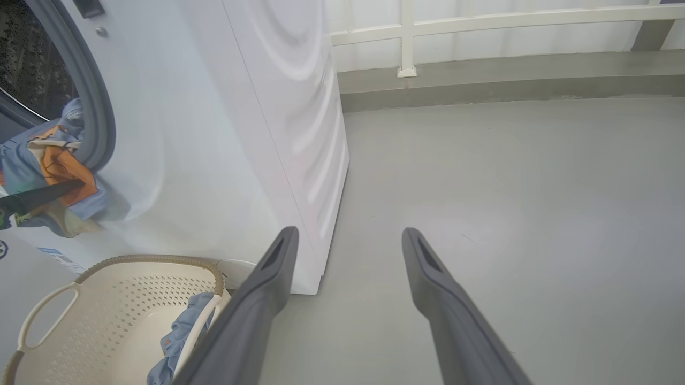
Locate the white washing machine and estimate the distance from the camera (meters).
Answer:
(214, 134), 0.238 meters

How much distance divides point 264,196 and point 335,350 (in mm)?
277

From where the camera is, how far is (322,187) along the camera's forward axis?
1.616 feet

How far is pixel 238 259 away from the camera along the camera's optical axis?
1.329 ft

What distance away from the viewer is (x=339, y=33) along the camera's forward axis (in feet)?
3.15

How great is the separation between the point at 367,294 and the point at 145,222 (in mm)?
366

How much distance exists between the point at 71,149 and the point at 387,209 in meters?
0.54

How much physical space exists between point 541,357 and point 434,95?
0.83 meters

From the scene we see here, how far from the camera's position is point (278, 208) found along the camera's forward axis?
12.50 inches

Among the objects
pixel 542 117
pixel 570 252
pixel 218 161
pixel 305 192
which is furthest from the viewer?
pixel 542 117

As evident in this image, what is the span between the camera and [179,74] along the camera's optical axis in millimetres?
204

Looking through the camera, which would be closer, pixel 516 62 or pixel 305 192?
pixel 305 192

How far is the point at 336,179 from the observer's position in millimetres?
598

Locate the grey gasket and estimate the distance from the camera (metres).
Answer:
(98,123), 0.277 metres

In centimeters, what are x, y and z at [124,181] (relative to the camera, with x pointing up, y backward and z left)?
(4.5, -34.0, 28.9)

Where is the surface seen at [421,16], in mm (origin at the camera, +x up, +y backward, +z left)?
(703, -911, -279)

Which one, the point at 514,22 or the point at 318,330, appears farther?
the point at 514,22

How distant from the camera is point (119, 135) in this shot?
0.29m

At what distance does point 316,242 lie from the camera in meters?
0.46
